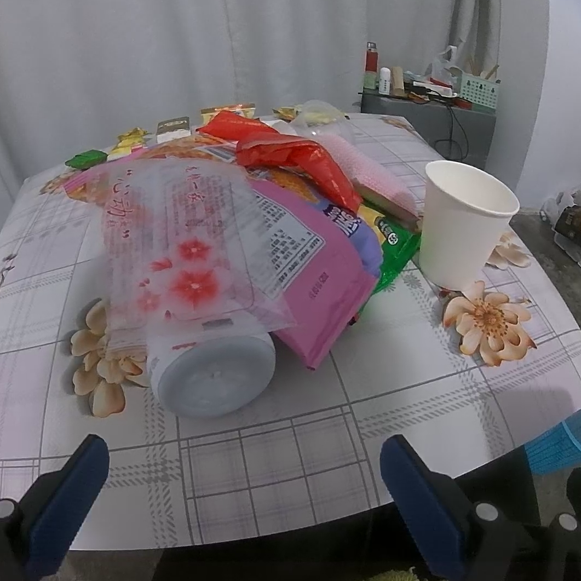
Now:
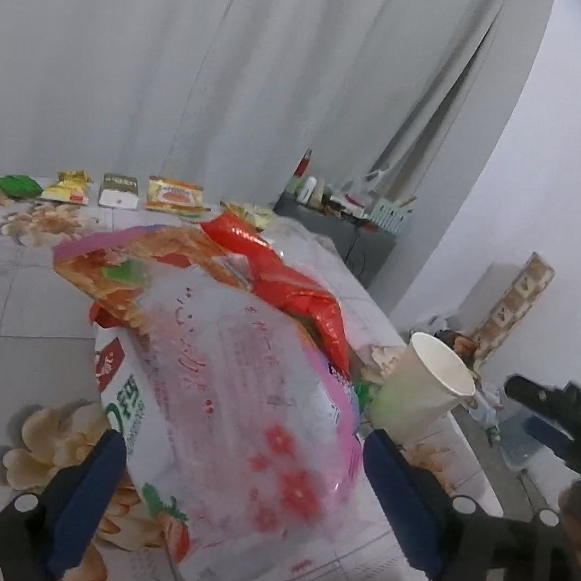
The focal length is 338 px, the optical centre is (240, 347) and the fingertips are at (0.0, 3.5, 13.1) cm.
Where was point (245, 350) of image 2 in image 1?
[180, 196]
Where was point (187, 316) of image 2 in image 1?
[124, 186]
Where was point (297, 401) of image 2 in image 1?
[229, 223]
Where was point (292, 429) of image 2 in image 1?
[210, 242]
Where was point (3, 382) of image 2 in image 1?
[76, 291]
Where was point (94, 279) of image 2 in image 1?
[91, 191]
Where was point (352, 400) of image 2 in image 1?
[363, 235]
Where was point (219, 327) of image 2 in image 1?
[153, 185]
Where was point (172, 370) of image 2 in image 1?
[111, 221]
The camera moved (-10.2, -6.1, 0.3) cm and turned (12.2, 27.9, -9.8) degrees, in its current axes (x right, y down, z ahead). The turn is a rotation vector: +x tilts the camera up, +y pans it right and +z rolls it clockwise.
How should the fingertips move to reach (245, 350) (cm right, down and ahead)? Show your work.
In image 1: (180, 196)
Lens distortion: noticeable, but triangulation still works here
Without the rotation = (180, 196) rotated by (-12.2, -27.9, 9.8) degrees = (19, 231)
Disparity in x = 19 - 245 = -226 px
Pixels from centre = 19 - 240 = -221 px
Depth = (focal length * move right - pixels from centre * move ahead) / disparity = (338 * (-10.2) - (-221) * 0.3) / (-226) = (-3447.6 - (-66.3)) / (-226) = -3381.3 / (-226) = 15.0 cm
Right of the camera = (x - centre x) * depth / focal length = (245 - 240) * 15.0 / 338 = 0.2 cm
Down from the camera = (y - centre y) * depth / focal length = (350 - 347) * 15.0 / 338 = 0.1 cm
From the fingertips = (right, down, depth) - fingertips = (0.2, 0.1, 15.0) - (0.0, 3.5, 13.1) = (0.2, -3.4, 1.9) cm
Would the fingertips close on that exact spot? no
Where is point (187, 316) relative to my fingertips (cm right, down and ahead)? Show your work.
In image 1: (124, 186)
Lens distortion: noticeable, but triangulation still works here
Without the rotation = (124, 186) rotated by (-12.2, -27.9, 9.8) degrees = (-57, 195)
Disparity in x = -57 - 187 = -244 px
Pixels from centre = -57 - 240 = -297 px
Depth = (focal length * move right - pixels from centre * move ahead) / disparity = (338 * (-10.2) - (-297) * 0.3) / (-244) = (-3447.6 - (-89.1)) / (-244) = -3358.5 / (-244) = 13.8 cm
Right of the camera = (x - centre x) * depth / focal length = (187 - 240) * 13.8 / 338 = -2.2 cm
Down from the camera = (y - centre y) * depth / focal length = (316 - 347) * 13.8 / 338 = -1.3 cm
From the fingertips = (right, down, depth) - fingertips = (-2.2, -1.3, 13.8) - (0.0, 3.5, 13.1) = (-2.2, -4.8, 0.7) cm
Would the fingertips close on that exact spot? no
